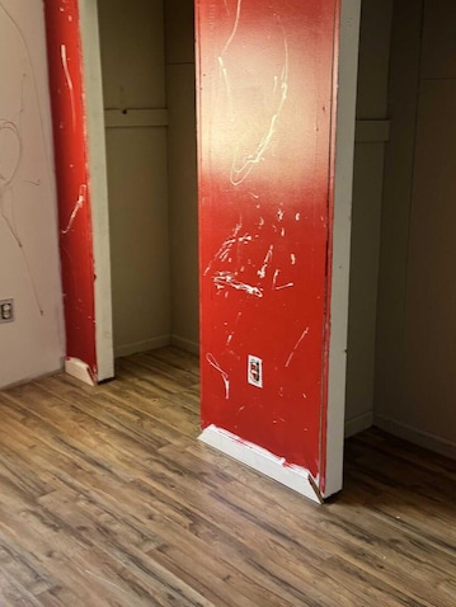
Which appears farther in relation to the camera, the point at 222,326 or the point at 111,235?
the point at 111,235

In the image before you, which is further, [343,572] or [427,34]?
[427,34]

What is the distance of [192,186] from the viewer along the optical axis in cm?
415

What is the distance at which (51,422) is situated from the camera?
350 cm

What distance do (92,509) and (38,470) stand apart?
0.41 meters

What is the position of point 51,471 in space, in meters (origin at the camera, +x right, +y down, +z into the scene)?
(-0.73, 0.69, 3.06)

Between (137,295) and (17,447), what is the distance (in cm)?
134

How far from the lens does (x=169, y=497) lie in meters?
2.85

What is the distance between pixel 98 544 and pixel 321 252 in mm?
1283

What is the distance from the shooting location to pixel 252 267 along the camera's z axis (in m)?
2.85

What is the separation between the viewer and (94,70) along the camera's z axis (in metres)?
3.51

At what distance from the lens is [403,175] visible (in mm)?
3070

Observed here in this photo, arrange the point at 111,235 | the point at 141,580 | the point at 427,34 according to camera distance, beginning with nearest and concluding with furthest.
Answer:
the point at 141,580, the point at 427,34, the point at 111,235

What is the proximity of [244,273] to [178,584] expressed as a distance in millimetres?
1167

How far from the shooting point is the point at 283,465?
291 centimetres

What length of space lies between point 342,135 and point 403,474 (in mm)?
1433

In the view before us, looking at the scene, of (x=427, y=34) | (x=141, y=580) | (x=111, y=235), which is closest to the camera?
(x=141, y=580)

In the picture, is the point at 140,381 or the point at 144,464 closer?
the point at 144,464

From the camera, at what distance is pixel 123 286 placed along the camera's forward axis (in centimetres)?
427

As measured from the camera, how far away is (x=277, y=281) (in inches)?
109

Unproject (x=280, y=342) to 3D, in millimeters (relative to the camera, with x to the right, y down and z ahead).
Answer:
(204, 148, 2813)

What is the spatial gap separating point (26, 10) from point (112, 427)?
2.07m

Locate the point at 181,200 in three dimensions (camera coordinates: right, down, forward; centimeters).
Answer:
(-28, -62, 427)
